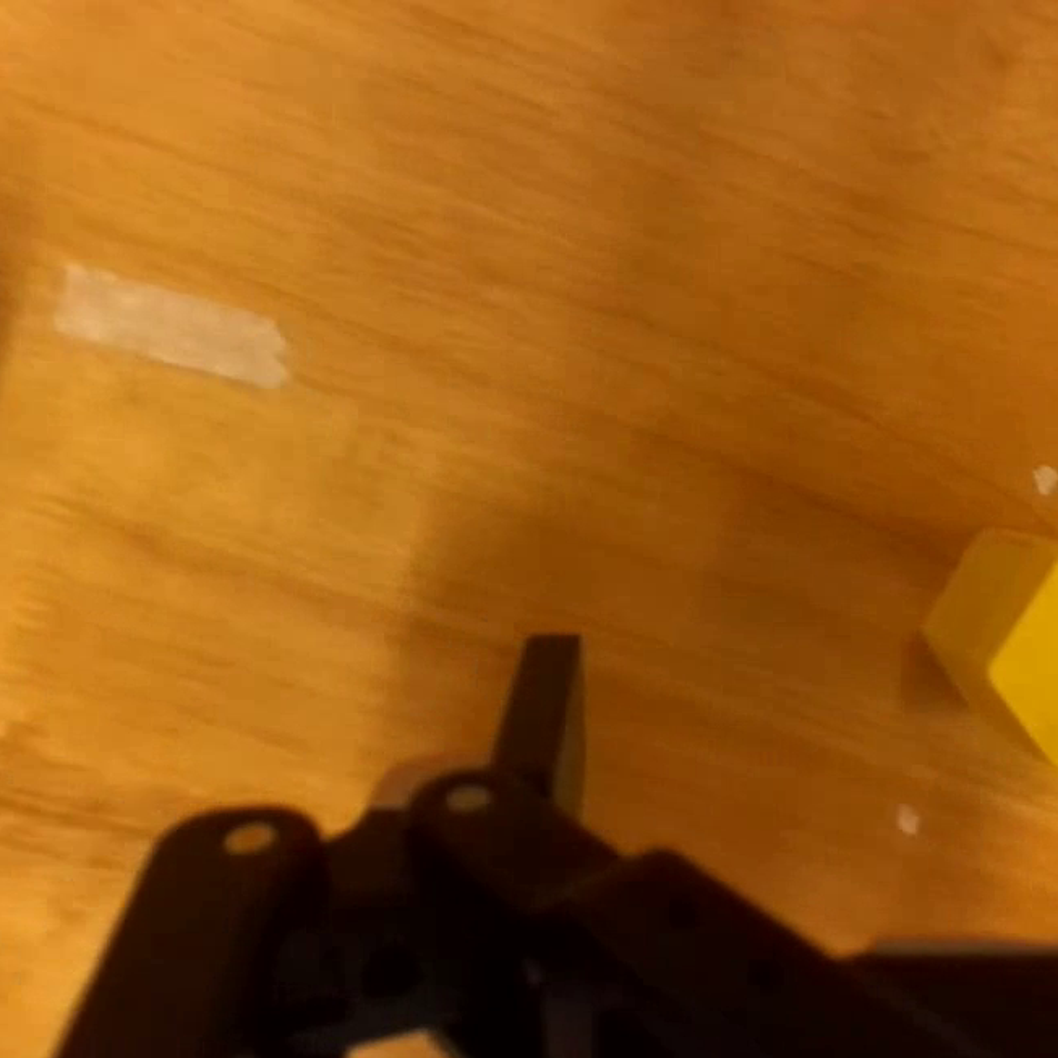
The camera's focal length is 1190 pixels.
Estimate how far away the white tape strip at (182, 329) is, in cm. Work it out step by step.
Real size ~ 4.5 cm
Edges: (55, 297), (287, 356)
Size in the image = sqrt((287 - 55)**2 + (356 - 297)**2) = 239 px
Distance = focal length * real size / size in the image = 1190 * 4.5 / 239 = 22.4 cm
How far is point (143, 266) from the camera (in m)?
0.235
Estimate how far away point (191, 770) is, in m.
0.249
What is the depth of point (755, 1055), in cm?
7.6
